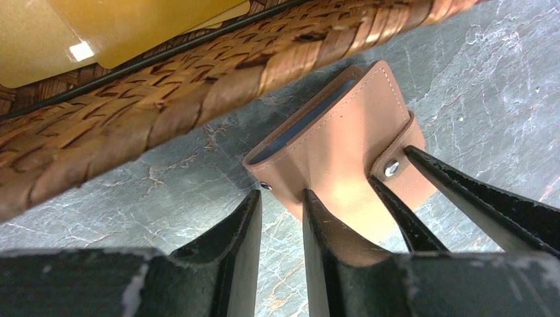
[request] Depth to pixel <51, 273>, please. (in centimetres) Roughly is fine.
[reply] 3 centimetres.
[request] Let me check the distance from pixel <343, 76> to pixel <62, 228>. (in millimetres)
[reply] 141 millimetres.
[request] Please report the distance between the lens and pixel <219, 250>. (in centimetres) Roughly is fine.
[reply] 7 centimetres.
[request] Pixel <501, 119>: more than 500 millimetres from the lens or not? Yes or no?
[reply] No.
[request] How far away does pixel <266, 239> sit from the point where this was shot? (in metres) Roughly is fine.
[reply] 0.17 metres.
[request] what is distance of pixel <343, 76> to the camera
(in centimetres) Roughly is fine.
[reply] 13 centimetres.
